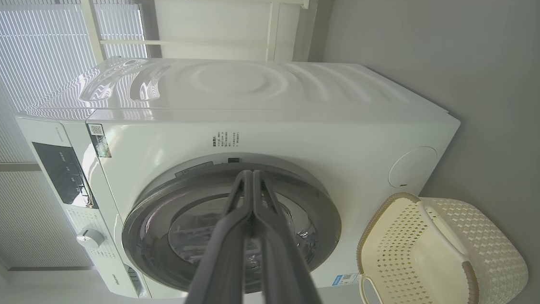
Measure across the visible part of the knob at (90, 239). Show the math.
Real size ~ 5.6 cm
Endpoints: (80, 232), (99, 245)
Apparent size = sqrt((99 - 80)**2 + (245 - 232)**2) = 23 px
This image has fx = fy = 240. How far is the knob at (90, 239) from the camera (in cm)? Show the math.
Distance = focal length * real size / apparent size = 240 * 5.6 / 23 = 58.4 cm
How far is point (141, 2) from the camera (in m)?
1.095
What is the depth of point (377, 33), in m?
0.751
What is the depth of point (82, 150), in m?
0.425
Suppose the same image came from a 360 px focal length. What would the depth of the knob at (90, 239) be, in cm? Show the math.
Distance = focal length * real size / apparent size = 360 * 5.6 / 23 = 87.7 cm
